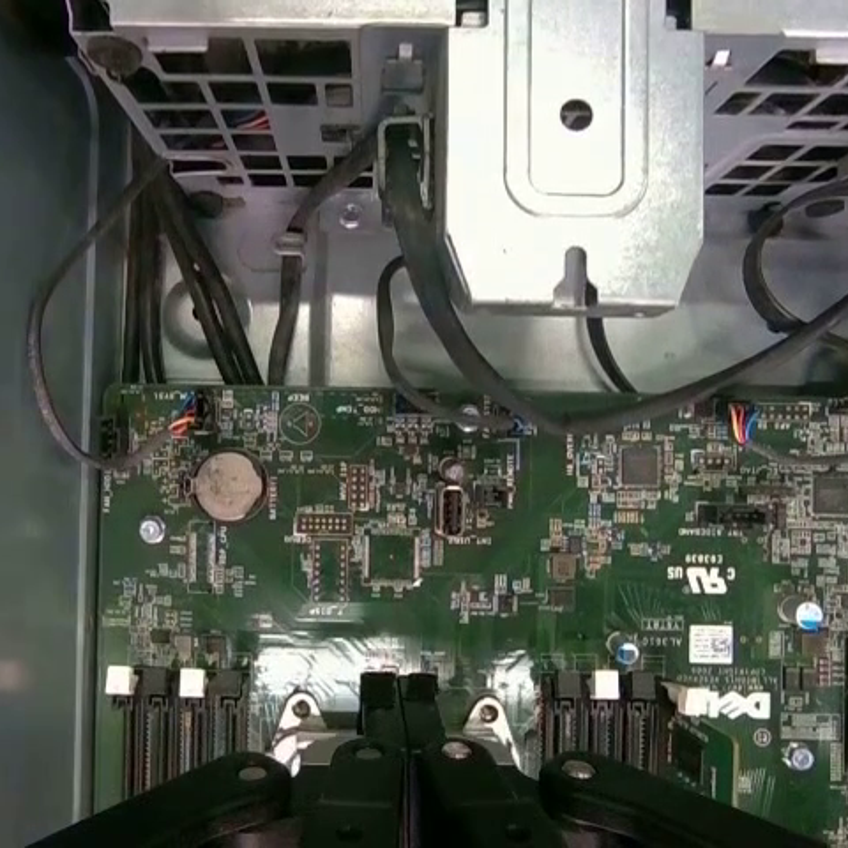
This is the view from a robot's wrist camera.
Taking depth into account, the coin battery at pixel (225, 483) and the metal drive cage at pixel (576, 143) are 0.13 metres apart.
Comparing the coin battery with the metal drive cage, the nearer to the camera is the metal drive cage.
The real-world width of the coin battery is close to 0.02 metres.
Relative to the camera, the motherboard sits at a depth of 0.21 metres.
